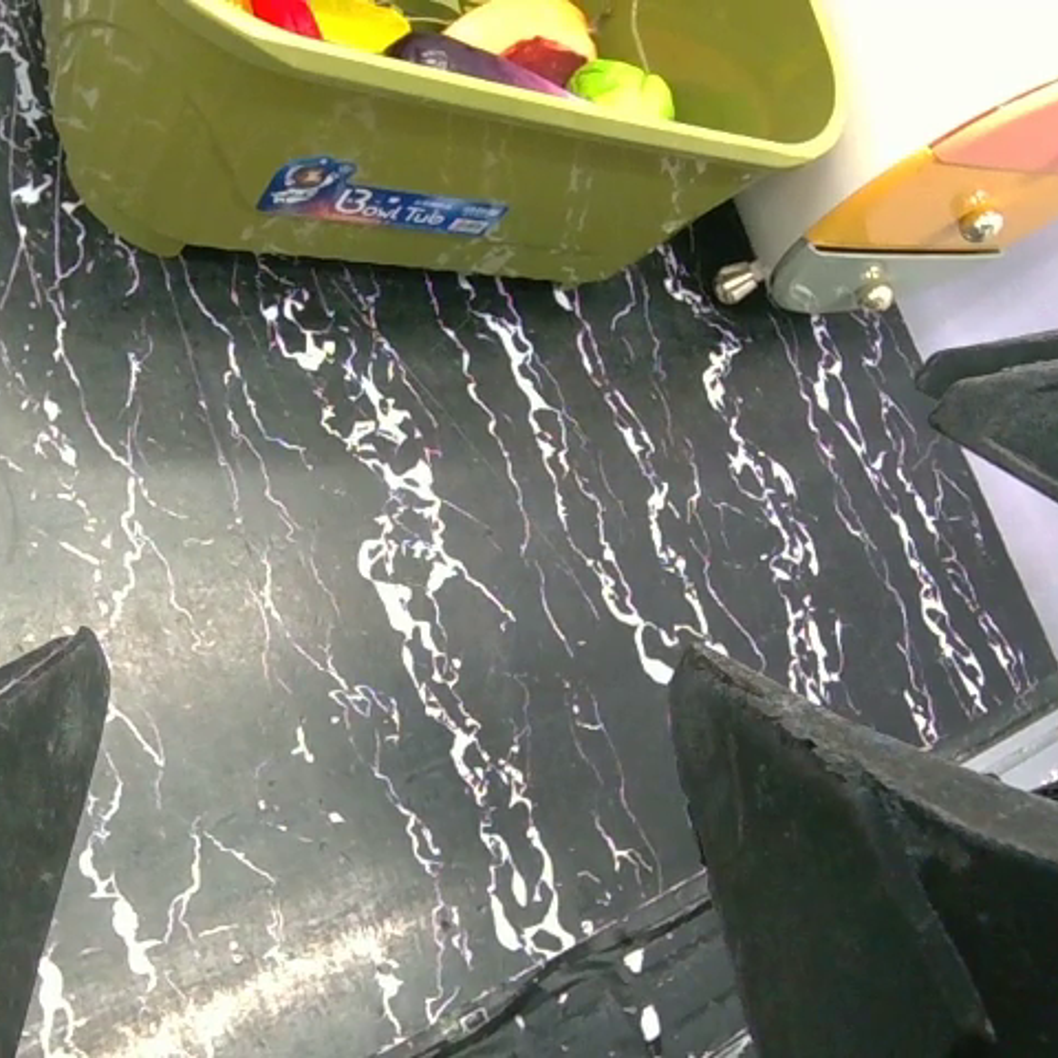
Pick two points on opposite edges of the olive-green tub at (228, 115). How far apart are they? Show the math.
True size ~ 35.1 cm
Edge pixels: (65, 142), (832, 142)
Apparent size = 832 - 65 = 767 px
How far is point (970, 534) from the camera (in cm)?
70.1
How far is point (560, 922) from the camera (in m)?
0.451
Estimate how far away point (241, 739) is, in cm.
40.8
